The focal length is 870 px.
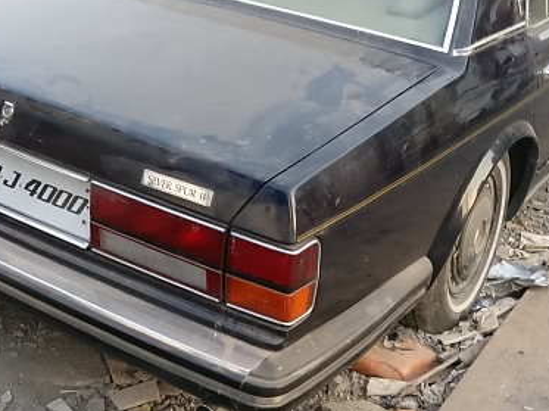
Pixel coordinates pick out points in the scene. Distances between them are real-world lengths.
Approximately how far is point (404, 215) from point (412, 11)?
736 mm

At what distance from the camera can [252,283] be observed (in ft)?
6.78

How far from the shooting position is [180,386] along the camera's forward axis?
7.11 feet

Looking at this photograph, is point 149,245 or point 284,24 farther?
point 284,24

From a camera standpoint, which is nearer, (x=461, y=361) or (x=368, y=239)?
(x=368, y=239)

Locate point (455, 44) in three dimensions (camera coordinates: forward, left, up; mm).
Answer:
(2675, -550, 491)

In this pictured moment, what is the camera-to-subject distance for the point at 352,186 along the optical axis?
214 cm

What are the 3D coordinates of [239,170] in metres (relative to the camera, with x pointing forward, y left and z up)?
(2.02, 0.08, 0.08)

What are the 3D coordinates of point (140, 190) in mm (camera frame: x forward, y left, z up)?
(2111, 327, 36)

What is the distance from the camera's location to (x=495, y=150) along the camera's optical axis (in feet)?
9.47

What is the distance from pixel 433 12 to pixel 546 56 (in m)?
0.62

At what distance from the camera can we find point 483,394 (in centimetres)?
303

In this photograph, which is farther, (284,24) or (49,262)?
(284,24)

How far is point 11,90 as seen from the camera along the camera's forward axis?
7.46 ft

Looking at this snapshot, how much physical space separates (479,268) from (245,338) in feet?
5.16

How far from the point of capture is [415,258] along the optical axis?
260cm

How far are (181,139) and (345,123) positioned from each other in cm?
43

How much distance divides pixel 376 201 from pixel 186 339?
0.59 m

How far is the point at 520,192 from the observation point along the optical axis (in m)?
3.44

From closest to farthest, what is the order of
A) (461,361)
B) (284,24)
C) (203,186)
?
(203,186), (284,24), (461,361)

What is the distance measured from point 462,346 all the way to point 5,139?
6.32 feet

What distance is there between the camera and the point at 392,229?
2.38 metres

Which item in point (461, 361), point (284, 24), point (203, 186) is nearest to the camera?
point (203, 186)
